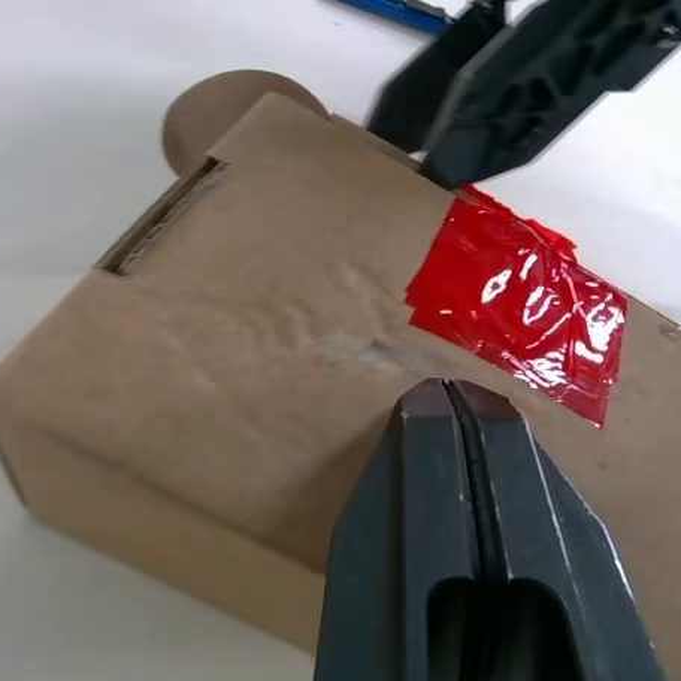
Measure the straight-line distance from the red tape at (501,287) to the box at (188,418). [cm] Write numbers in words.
Seven centimetres.
